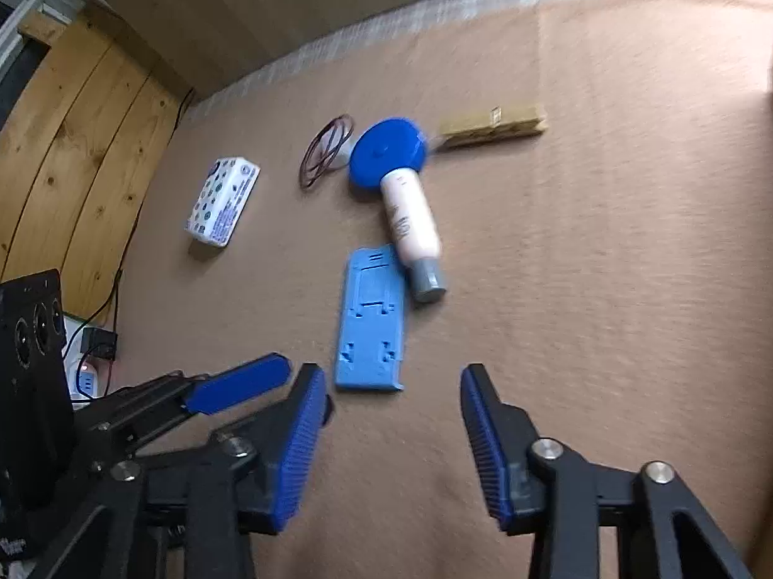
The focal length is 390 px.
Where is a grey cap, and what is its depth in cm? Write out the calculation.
Pixel: (428, 287)
Opposite edges: (425, 258), (431, 301)
Span in pixels = √((431 - 425)² + (301 - 258)²) = 43 px
True span ≈ 2.0 cm
Distance from the camera = focal length × true span / span in pixels = 390 × 2.0 / 43 = 18.1 cm
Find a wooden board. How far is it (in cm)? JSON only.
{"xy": [111, 208], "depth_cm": 46.0}
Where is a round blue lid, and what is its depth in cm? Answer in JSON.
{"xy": [390, 145], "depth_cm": 22.2}
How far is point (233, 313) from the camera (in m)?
0.278
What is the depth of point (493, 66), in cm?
21.6
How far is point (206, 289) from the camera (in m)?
0.310
